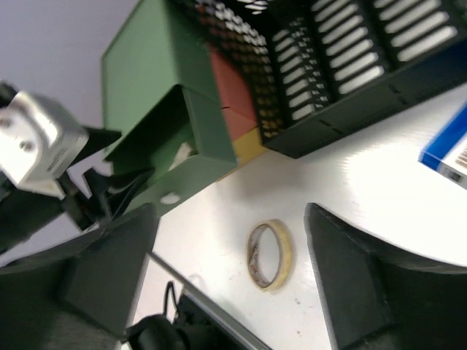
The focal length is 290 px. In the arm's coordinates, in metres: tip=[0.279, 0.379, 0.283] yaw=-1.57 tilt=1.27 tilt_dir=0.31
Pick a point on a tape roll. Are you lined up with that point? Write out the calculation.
Tape roll: at (278, 227)
Where the gripper would land if lowered vertically: (396, 234)
Offset right in the image ≈ -0.159 m
Offset up in the image ≈ 0.015 m
Image right, in the arm's axes = (cos(yaw), sin(yaw)) = (cos(-1.57), sin(-1.57)) = (0.001, -1.000)
Image up, in the arm's axes = (-sin(yaw), cos(yaw)) = (1.000, 0.001)
Move = offset right · image right + offset up · image up = -0.159 · (0.001, -1.000) + 0.015 · (1.000, 0.001) = (0.015, 0.159) m
New position = tip + move = (0.279, 0.379) + (0.015, 0.159) = (0.294, 0.538) m
Distance to move = √(0.015² + 0.159²) = 0.160 m
Lined up (within 0.02 m)? 0.160 ≥ 0.02, so no
